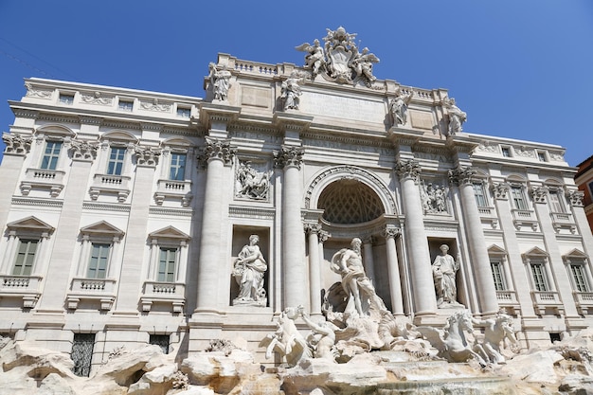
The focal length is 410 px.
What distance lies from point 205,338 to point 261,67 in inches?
572

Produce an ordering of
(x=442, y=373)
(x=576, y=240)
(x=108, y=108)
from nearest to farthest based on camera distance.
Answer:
(x=442, y=373) → (x=108, y=108) → (x=576, y=240)

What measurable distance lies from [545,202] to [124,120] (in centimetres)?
2451

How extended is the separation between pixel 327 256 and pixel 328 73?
414 inches

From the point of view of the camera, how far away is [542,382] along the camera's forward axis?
12.9 m

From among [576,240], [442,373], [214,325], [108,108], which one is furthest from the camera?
[576,240]

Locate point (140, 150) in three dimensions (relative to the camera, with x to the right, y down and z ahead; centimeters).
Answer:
(-746, -227, 1948)

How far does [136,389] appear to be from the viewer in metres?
12.8

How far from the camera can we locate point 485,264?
20.7 meters

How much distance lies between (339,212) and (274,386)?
1175 cm

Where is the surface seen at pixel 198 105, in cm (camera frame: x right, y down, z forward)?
(-512, -480, 2128)

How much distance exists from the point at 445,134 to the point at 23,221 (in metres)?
21.8

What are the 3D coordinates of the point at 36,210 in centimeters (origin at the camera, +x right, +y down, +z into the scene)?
(-1115, 57, 1745)

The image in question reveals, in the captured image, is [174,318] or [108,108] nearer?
[174,318]

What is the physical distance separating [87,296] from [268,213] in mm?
8302

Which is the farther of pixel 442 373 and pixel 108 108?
pixel 108 108

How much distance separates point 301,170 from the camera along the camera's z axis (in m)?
20.5

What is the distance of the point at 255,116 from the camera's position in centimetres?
2039

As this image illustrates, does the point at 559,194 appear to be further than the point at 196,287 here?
Yes

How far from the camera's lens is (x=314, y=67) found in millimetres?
23234

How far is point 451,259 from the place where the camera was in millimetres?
21156

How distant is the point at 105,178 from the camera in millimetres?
18719

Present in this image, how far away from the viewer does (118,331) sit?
52.6ft
